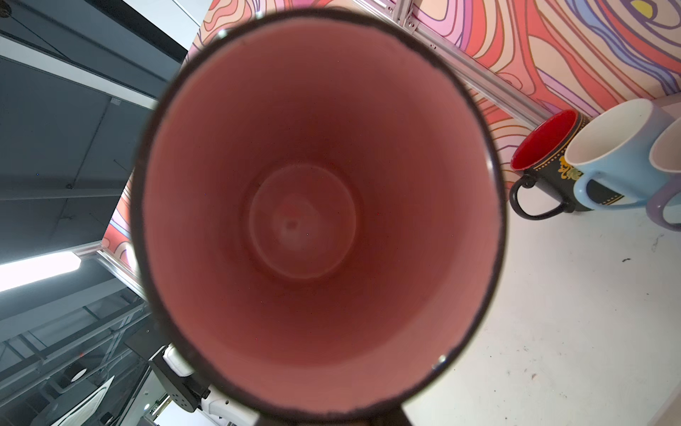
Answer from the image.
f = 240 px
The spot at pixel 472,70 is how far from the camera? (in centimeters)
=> 59.3cm, roughly.
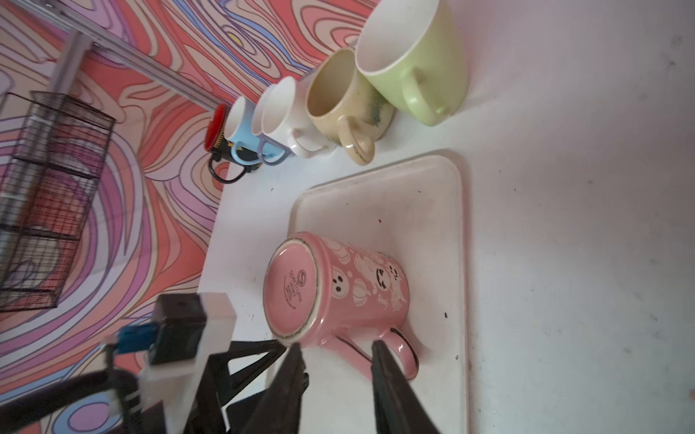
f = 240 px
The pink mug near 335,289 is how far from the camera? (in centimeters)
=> 16.7cm, roughly.
